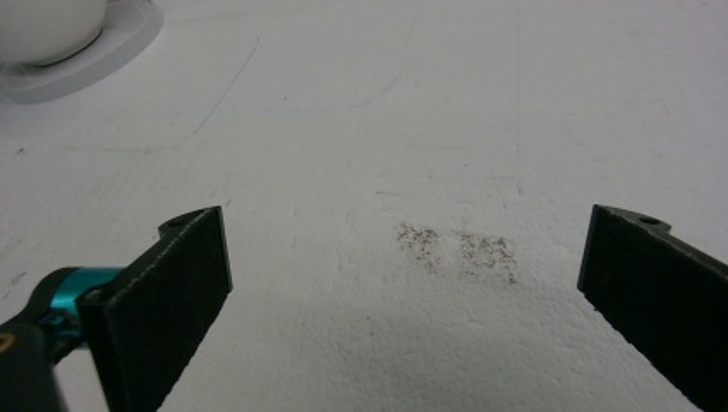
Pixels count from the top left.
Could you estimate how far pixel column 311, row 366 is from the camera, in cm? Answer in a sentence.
In camera coordinates, pixel column 311, row 366 has a depth of 14.2 centimeters.
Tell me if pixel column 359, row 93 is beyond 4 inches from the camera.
yes
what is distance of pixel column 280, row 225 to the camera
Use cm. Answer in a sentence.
From where the picture was taken, pixel column 280, row 225 is about 18.7 centimeters away.
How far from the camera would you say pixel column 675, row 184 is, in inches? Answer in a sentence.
The depth of pixel column 675, row 184 is 6.0 inches.
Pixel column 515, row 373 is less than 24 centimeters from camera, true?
yes
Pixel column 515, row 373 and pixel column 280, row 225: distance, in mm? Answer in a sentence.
The real-world distance between pixel column 515, row 373 and pixel column 280, row 225 is approximately 121 millimeters.
